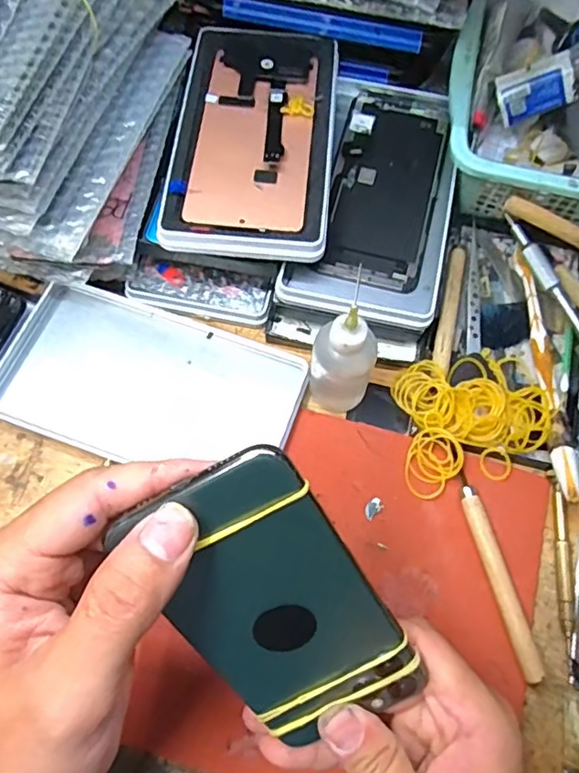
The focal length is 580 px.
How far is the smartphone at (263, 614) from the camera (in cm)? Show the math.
Opposite edges: (217, 462), (380, 712)
True size parallel to the image plane ≈ 11.2 cm
Size in pixels = √((380 - 217)² + (712 - 462)²) = 298 px
Depth = focal length × true size / size in pixels = 580 × 11.2 / 298 = 21.8 cm
